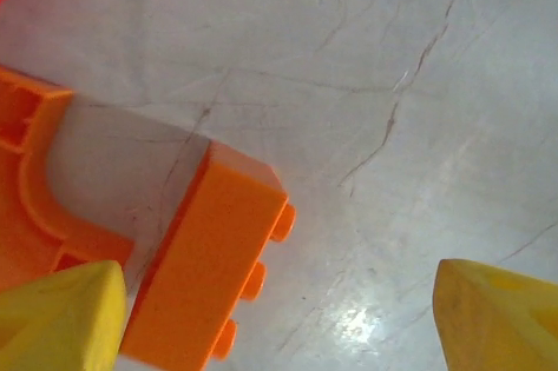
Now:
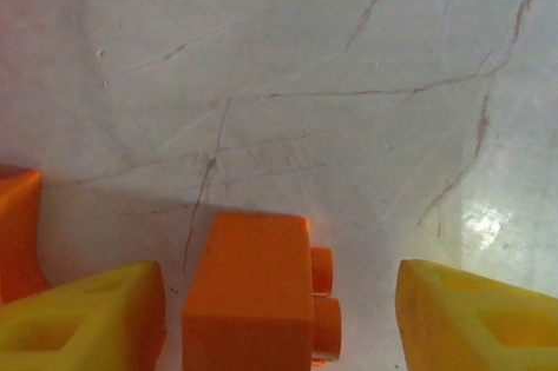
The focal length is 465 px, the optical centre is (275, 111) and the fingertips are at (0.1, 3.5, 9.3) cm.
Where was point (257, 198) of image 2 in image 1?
[232, 144]
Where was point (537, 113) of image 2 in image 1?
[424, 123]
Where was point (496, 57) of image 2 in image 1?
[405, 80]
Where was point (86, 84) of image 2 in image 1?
[131, 34]
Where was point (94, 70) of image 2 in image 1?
[140, 26]
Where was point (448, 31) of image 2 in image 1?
[380, 57]
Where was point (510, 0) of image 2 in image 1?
[418, 47]
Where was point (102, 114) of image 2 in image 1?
[134, 58]
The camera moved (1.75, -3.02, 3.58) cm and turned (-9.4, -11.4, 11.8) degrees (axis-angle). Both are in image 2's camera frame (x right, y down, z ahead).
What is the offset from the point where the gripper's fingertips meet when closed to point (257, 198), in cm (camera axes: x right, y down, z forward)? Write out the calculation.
Same point in image 1: (232, 144)
Lens distortion: small
With the camera's turn undone = (232, 144) rotated by (9.4, 11.4, -11.8) degrees = (324, 66)
Disparity in y = 66 - 198 = -132 px
Pixels from centre = 66 - 111 = -45 px
Depth = (focal length × move down - pixels from centre × move ahead) / disparity = (465 × (-3.02) - (-45) × 3.58) / (-132) = (-1404.3 - (-161.1)) / (-132) = -1243.2 / (-132) = 9.4 cm
Right of the camera = (x - centre x) × depth / focal length = (257 - 275) × 9.4 / 465 = -0.4 cm
Down from the camera = (y - centre y) × depth / focal length = (198 - 111) × 9.4 / 465 = 1.8 cm
From the fingertips = (right, down, depth) - fingertips = (-0.4, 1.8, 9.4) - (0.1, 3.5, 9.3) = (-0.5, -1.7, 0.1) cm
Between the fingers? maybe
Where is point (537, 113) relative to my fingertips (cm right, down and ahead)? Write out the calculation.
Same point in image 1: (424, 123)
Lens distortion: small
With the camera's turn undone = (424, 123) rotated by (9.4, 11.4, -11.8) degrees = (528, 0)
Disparity in y = 0 - 113 = -113 px
Pixels from centre = 0 - 111 = -111 px
Depth = (focal length × move down - pixels from centre × move ahead) / disparity = (465 × (-3.02) - (-111) × 3.58) / (-113) = (-1404.3 - (-397.38)) / (-113) = -1006.92 / (-113) = 8.9 cm
Right of the camera = (x - centre x) × depth / focal length = (537 - 275) × 8.9 / 465 = 5.0 cm
Down from the camera = (y - centre y) × depth / focal length = (113 - 111) × 8.9 / 465 = 0.0 cm
From the fingertips = (right, down, depth) - fingertips = (5.0, 0.0, 8.9) - (0.1, 3.5, 9.3) = (4.9, -3.5, -0.4) cm
Between the fingers? no
